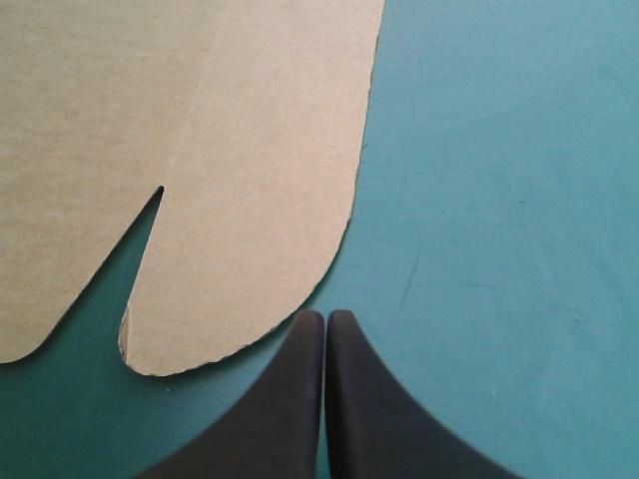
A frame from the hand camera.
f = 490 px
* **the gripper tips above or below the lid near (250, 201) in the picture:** below
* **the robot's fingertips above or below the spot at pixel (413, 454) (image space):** above
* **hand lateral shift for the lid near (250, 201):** 37 millimetres left
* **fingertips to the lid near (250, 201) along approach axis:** 136 millimetres
